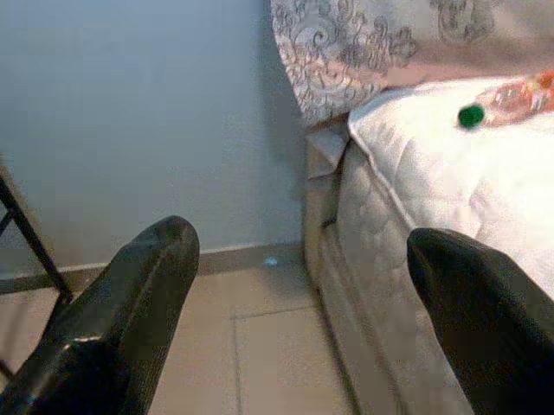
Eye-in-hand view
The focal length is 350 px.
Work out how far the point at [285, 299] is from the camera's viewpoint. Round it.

93 cm

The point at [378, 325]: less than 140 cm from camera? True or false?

true

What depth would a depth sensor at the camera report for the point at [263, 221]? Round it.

92 cm

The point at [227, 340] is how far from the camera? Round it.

86 cm

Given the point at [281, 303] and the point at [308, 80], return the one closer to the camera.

the point at [308, 80]

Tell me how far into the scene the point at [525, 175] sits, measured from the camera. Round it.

38 cm

